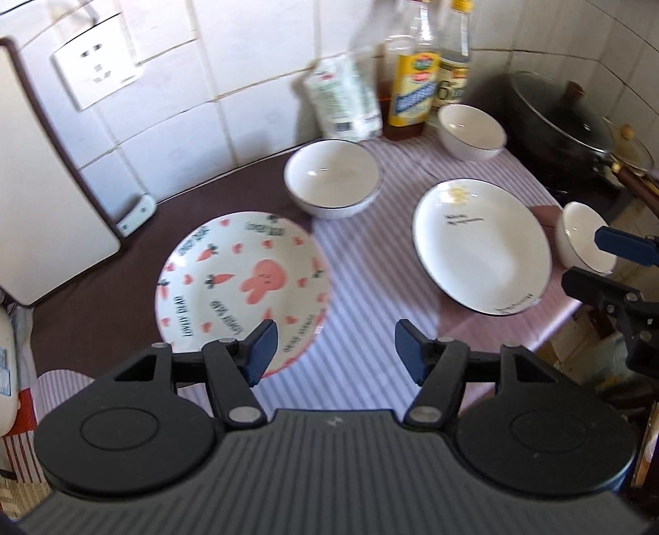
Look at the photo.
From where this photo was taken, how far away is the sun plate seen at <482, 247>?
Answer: 0.382 meters.
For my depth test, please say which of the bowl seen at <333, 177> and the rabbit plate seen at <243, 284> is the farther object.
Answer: The bowl.
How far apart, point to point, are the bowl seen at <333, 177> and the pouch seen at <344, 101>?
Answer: 0.116 meters.
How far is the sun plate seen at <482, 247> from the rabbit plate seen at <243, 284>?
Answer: 0.311 meters.
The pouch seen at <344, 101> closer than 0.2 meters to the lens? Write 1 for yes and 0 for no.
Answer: 0
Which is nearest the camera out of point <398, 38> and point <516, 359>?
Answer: Point <516, 359>.
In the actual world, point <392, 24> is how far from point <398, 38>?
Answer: 0.023 meters.
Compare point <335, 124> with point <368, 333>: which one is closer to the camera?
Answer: Point <368, 333>.
